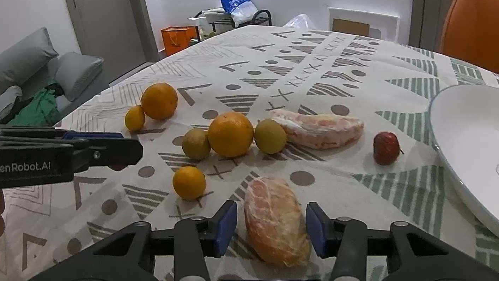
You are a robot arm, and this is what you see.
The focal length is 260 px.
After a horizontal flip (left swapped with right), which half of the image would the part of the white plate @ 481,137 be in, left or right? Left
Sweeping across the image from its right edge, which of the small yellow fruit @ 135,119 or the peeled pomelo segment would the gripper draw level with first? The peeled pomelo segment
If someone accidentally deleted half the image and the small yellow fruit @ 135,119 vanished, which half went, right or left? Left
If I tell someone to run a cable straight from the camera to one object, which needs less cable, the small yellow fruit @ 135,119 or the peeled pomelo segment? The peeled pomelo segment
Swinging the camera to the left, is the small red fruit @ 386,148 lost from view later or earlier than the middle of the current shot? Earlier
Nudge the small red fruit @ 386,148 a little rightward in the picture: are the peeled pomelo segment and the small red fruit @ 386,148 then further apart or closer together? Further apart
